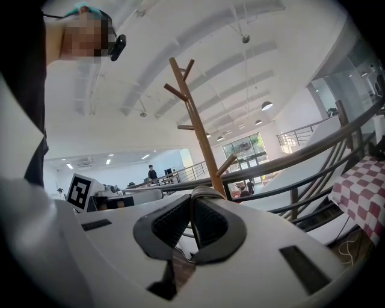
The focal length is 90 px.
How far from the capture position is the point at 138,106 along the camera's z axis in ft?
9.24

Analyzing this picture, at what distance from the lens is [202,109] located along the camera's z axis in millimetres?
4317

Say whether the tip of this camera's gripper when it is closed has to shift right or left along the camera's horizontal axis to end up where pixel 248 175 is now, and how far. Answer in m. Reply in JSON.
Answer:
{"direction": "right", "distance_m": 0.410}

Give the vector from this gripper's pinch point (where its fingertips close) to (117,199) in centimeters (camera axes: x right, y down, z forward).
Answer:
(-11.8, 2.5, 0.8)

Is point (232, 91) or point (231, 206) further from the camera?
point (232, 91)

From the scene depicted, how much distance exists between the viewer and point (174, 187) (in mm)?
985

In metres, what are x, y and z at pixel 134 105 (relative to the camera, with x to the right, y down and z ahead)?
(-2.056, -1.643, 2.683)

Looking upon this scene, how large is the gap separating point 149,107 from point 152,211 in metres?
3.89

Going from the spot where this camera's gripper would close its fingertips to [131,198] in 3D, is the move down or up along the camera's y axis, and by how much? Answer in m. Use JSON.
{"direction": "down", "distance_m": 0.028}

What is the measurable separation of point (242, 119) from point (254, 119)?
2.628 ft

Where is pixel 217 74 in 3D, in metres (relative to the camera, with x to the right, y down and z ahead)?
(0.869, -2.727, 2.584)

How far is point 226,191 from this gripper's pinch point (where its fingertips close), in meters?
0.70

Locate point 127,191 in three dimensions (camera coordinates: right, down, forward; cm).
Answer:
(-166.2, 101.2, 193.4)

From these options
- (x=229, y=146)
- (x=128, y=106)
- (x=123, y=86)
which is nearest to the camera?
(x=123, y=86)

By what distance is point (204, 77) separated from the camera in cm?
267.1

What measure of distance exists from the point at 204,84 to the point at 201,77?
31.8 cm

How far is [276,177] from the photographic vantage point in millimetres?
1642

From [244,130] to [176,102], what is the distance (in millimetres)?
4814

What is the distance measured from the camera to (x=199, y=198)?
98 mm

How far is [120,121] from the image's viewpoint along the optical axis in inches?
117.54

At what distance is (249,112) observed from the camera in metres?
4.95

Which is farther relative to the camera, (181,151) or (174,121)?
(181,151)

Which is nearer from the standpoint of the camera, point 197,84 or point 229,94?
point 197,84

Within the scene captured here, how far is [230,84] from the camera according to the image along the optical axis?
311.8cm

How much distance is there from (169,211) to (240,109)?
19.385ft

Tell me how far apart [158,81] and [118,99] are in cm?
142.6

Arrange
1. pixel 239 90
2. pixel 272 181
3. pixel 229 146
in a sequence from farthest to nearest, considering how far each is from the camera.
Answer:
1. pixel 229 146
2. pixel 239 90
3. pixel 272 181
